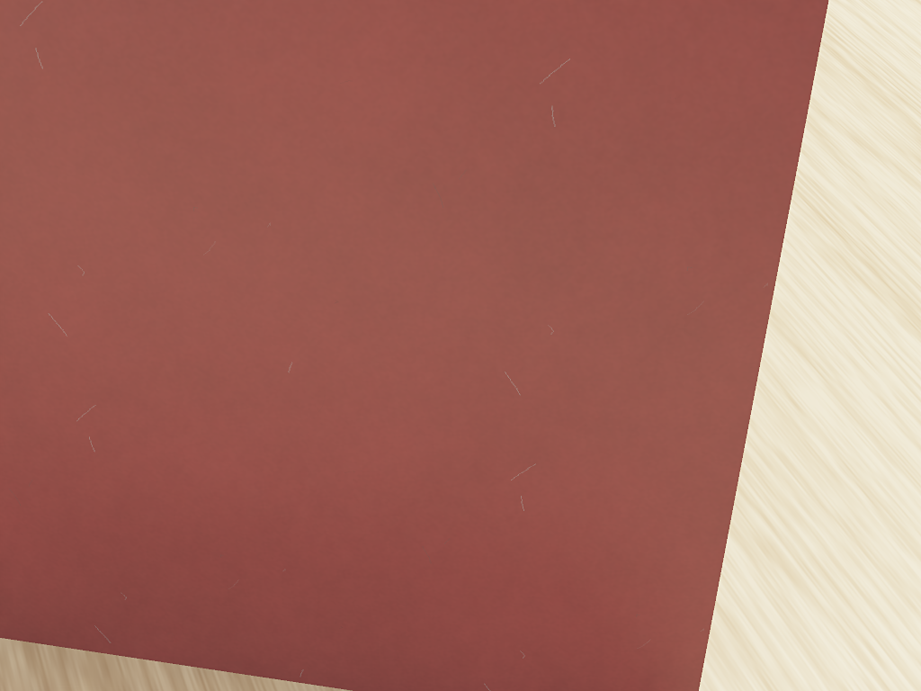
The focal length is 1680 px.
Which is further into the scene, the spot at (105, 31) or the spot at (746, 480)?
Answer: The spot at (746, 480)
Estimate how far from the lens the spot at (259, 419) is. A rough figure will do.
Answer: Approximately 26 centimetres
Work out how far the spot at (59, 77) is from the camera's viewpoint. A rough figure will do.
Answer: Approximately 23 centimetres
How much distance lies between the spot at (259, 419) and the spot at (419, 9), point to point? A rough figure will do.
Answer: Approximately 8 centimetres
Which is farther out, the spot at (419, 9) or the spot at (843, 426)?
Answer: The spot at (843, 426)
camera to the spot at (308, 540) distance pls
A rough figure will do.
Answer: Approximately 27 centimetres
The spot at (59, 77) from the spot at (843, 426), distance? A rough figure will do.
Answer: Approximately 19 centimetres
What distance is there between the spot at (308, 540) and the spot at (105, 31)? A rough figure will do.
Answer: Approximately 9 centimetres
